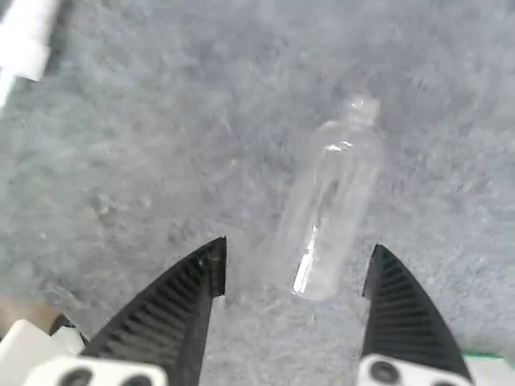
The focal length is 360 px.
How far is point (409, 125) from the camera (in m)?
0.23
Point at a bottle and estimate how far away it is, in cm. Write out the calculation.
Pixel: (339, 170)
Edge pixels: (295, 294), (363, 96)
Size in the image = √((363 − 295)² + (294 − 96)²) = 209 px
True size ≈ 13.3 cm
Depth = focal length × true size / size in the image = 360 × 13.3 / 209 = 22.9 cm
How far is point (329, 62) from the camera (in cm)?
20.7
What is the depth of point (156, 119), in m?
0.20
